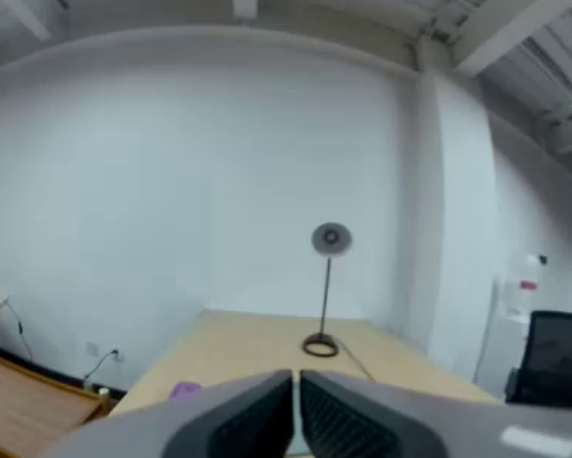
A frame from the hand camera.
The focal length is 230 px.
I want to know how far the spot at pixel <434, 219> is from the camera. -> approximately 116.0 centimetres
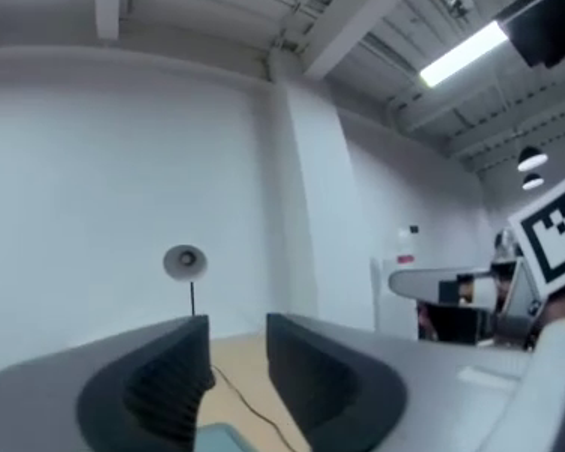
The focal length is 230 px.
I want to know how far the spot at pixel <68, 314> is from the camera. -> approximately 68.3 centimetres
